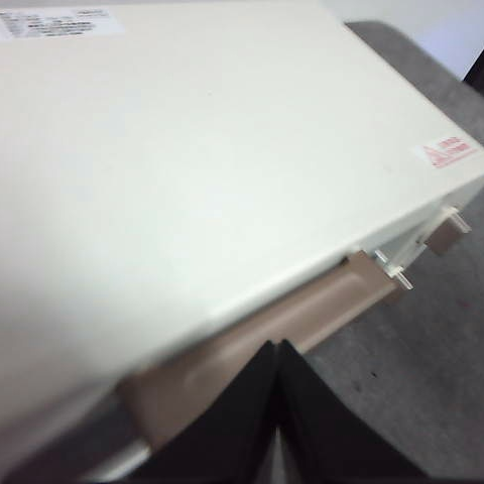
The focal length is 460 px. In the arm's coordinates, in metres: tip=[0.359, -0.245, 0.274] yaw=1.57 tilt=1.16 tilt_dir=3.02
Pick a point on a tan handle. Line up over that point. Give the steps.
Tan handle: at (165, 395)
Going straight down, the gripper lands at: (247, 417)
Gap right in the picture ≈ -0.027 m
Gap up in the picture ≈ 0.010 m
Picture right, in the arm's axes = (cos(yaw), sin(yaw)) = (cos(1.57), sin(1.57)) = (0.001, 1.000)
Picture up, in the arm's axes = (-sin(yaw), cos(yaw)) = (-1.000, 0.001)
Move = gap right × picture right + gap up × picture up = -0.027 × (0.001, 1.000) + 0.010 × (-1.000, 0.001) = (-0.010, -0.027) m
Goal = tip + move = (0.359, -0.245) + (-0.010, -0.027) = (0.349, -0.272) m
Distance to move = √((-0.010)² + (-0.027)²) = 0.029 m
Lined up to begin with (within 0.02 m)? 0.029 ≥ 0.02, so no
